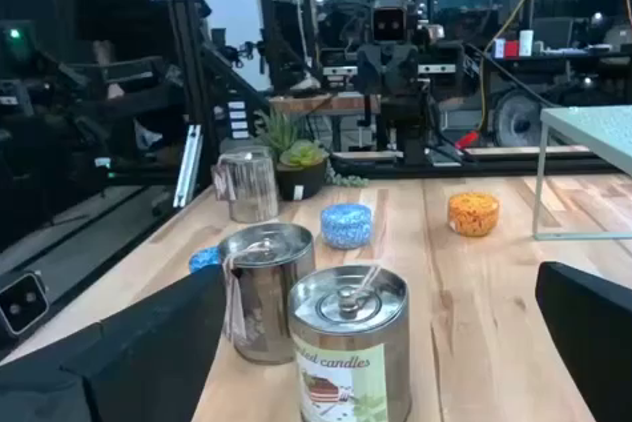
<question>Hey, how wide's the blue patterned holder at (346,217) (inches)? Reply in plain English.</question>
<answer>The blue patterned holder at (346,217) measures 2.3in across.</answer>
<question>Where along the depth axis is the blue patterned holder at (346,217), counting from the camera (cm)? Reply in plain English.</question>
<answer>The estimated depth of the blue patterned holder at (346,217) from the camera is 50.6cm.</answer>
